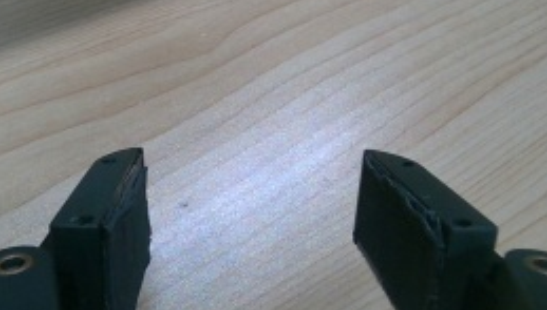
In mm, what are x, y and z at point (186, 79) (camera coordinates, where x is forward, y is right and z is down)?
(161, -31, -26)

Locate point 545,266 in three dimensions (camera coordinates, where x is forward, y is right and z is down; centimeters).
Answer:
(7.5, 4.2, 1.8)

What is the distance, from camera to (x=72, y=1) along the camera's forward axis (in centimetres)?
16.6

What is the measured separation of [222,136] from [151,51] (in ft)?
0.138

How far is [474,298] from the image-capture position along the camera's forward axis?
0.260ft

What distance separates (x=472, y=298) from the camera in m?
0.079

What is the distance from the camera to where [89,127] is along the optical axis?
0.142m

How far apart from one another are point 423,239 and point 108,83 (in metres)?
0.115

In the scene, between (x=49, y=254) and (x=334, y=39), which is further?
(x=334, y=39)

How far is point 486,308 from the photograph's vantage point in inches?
3.01

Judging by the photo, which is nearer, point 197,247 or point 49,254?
point 49,254

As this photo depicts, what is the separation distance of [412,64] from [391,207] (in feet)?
0.371

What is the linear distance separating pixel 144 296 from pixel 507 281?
0.088 meters

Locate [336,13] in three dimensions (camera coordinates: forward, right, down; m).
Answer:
(0.196, 0.025, -0.057)

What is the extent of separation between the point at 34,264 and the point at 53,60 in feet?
0.340

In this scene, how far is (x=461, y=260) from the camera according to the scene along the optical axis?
0.078 meters

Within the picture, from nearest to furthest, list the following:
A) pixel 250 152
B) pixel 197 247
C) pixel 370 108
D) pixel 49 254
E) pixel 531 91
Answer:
pixel 49 254, pixel 197 247, pixel 250 152, pixel 370 108, pixel 531 91

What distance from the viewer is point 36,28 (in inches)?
6.16

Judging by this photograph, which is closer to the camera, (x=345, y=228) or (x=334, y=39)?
(x=345, y=228)

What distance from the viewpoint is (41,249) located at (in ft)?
0.236

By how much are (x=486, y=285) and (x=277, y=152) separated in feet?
0.287

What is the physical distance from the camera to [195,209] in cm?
13.7

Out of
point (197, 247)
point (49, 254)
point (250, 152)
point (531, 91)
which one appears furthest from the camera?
point (531, 91)
